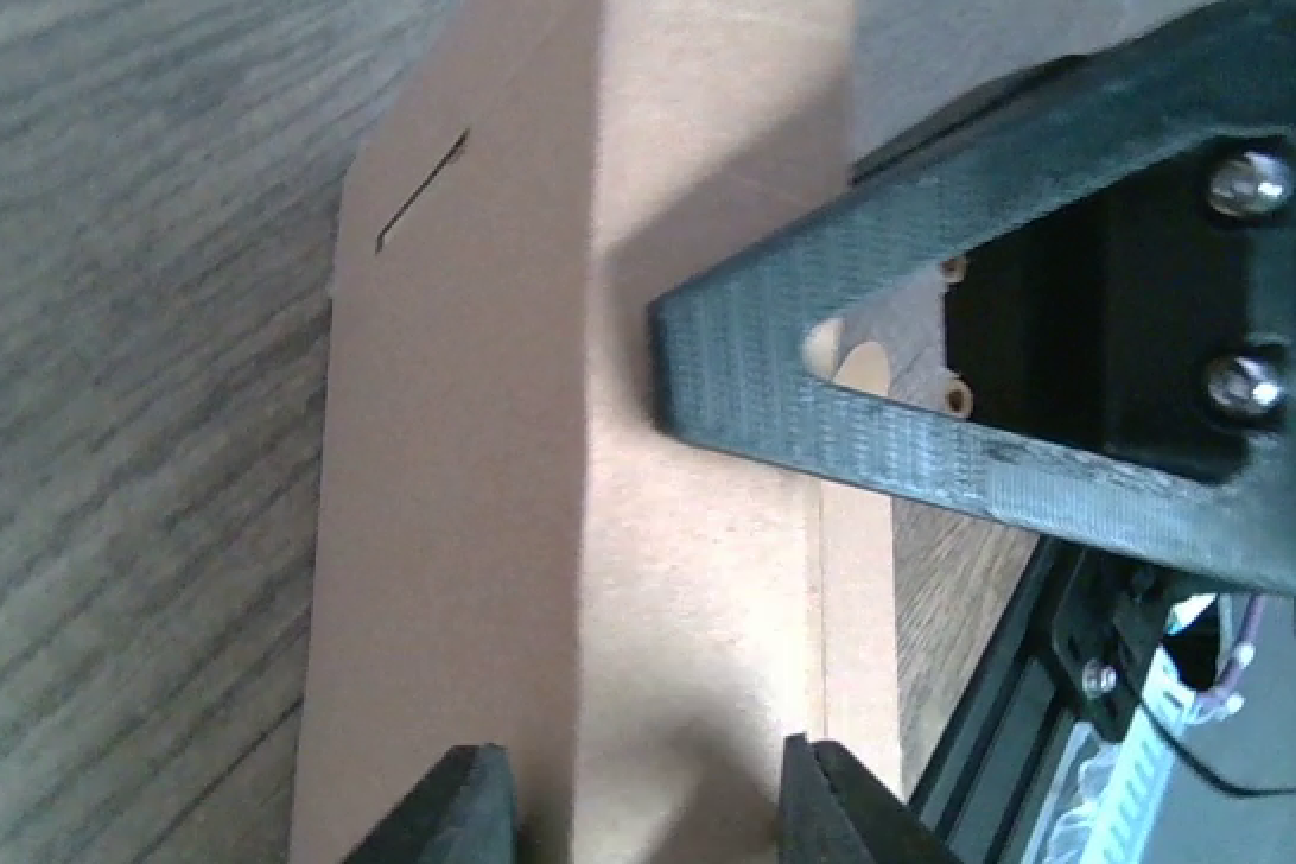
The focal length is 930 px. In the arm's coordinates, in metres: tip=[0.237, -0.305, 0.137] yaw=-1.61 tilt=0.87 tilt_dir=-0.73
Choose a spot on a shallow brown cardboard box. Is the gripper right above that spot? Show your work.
Shallow brown cardboard box: pixel (580, 592)
Spot straight below the gripper: (646, 798)
Offset right in the image ~ -0.008 m
Offset up in the image ~ 0.021 m
Image right, in the arm's axes = (cos(yaw), sin(yaw)) = (cos(-1.61), sin(-1.61)) = (-0.039, -0.999)
Image up, in the arm's axes = (-sin(yaw), cos(yaw)) = (0.999, -0.039)
Move = offset right * image right + offset up * image up = -0.008 * (-0.039, -0.999) + 0.021 * (0.999, -0.039) = (0.021, 0.007) m
New position = tip + move = (0.237, -0.305) + (0.021, 0.007) = (0.258, -0.298) m
Length of the move = sqrt(0.021**2 + 0.007**2) = 0.022 m
Lined up (within 0.02 m)? 0.022 >= 0.02, so no
